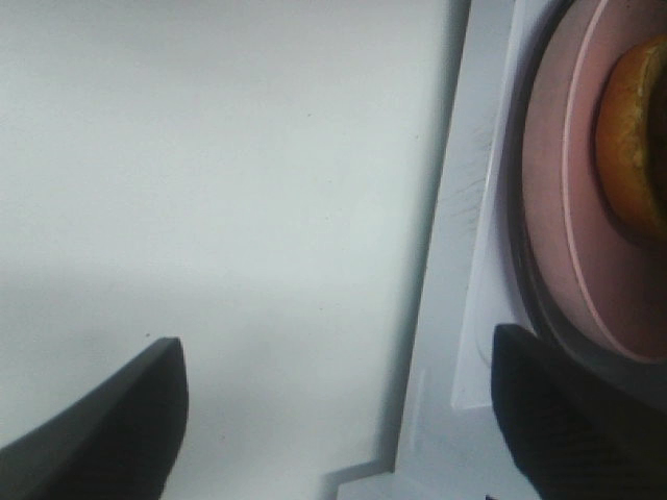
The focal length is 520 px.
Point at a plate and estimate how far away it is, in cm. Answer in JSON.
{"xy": [552, 208], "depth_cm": 22.4}
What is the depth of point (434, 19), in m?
0.277
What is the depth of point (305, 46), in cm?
23.3
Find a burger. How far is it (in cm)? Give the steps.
Location: (638, 135)
Edge pixels: (630, 49), (630, 228)
Apparent span = 228 - 49 = 179 px
True span ≈ 9.4 cm
Distance from the camera = focal length × true span / apparent span = 520 × 9.4 / 179 = 27.3 cm
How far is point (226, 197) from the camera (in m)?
0.217
